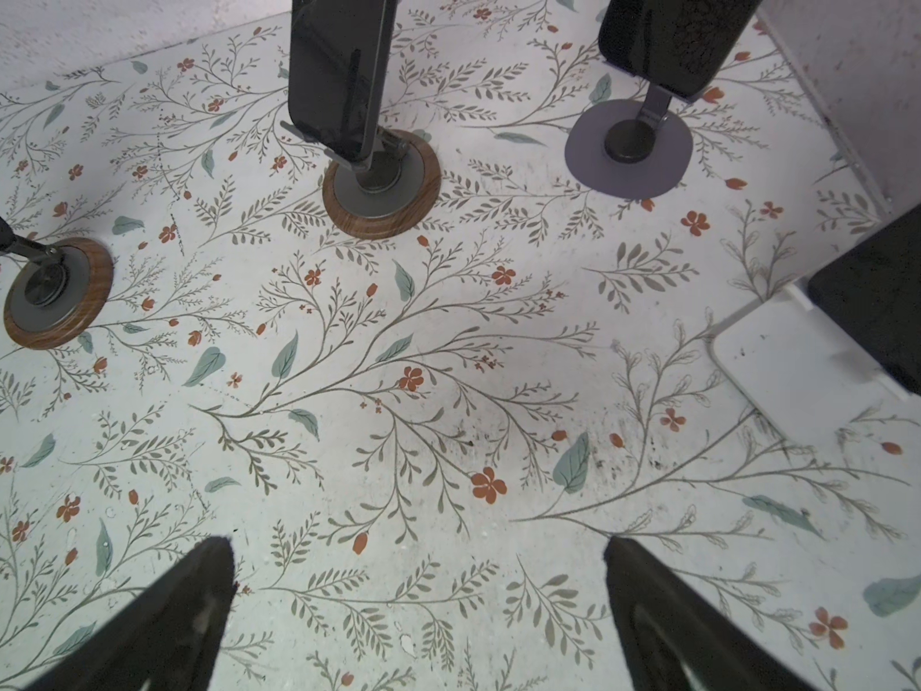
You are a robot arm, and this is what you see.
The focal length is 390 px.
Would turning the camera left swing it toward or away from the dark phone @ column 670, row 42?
away from
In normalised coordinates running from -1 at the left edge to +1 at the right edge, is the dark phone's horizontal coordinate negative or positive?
positive
